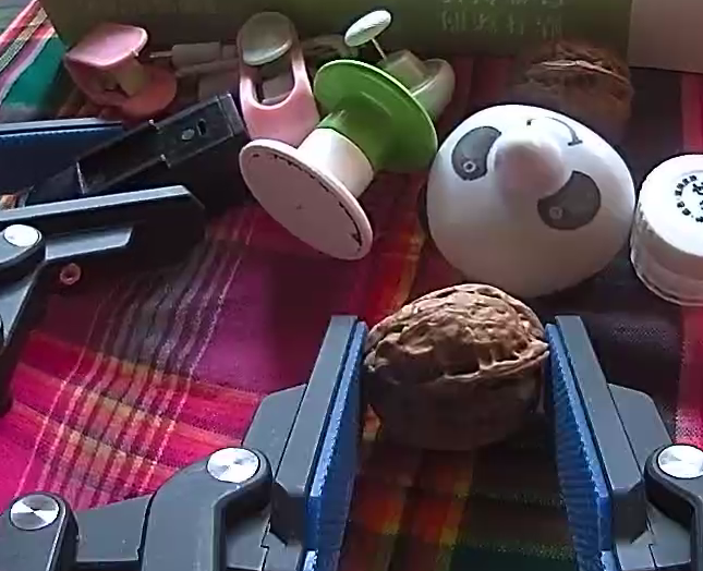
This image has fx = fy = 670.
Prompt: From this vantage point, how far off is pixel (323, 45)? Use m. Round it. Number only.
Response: 0.18

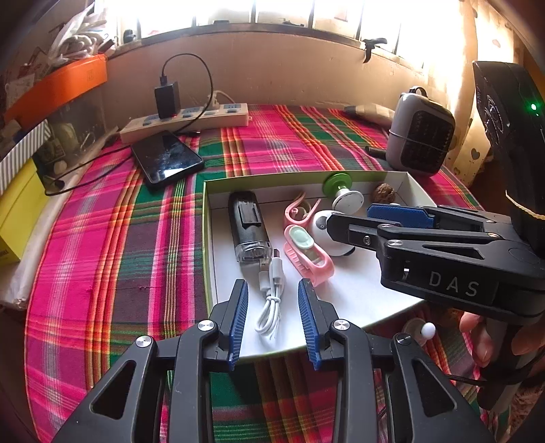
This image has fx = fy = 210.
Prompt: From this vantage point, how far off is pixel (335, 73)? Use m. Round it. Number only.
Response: 0.42

